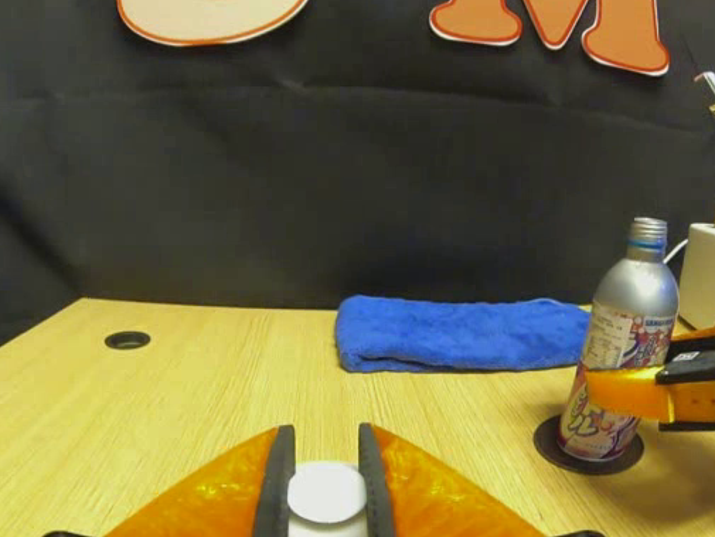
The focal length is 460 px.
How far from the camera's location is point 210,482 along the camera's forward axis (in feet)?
0.345

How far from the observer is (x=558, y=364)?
1.520 ft

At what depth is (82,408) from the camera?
336 millimetres

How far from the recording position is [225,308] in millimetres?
632

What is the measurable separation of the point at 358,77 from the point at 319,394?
421 mm

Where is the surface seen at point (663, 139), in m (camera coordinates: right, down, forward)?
(0.481, -0.213, 0.561)

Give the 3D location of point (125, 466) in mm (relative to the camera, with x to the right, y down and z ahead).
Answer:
(-165, 169, 271)

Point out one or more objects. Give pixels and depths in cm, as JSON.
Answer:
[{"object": "folded blue towel", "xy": [459, 333], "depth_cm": 50.7}]

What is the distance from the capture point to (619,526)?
0.215 metres

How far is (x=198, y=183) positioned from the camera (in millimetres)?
560

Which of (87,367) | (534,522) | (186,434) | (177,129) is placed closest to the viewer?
(534,522)

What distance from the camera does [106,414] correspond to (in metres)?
0.336

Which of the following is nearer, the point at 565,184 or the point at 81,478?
the point at 81,478

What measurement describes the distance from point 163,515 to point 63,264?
0.636 meters

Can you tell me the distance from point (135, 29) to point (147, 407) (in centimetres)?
53.1

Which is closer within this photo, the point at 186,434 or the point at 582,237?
the point at 186,434

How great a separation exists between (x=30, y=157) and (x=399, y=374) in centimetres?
59.2

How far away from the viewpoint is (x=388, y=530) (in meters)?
0.088
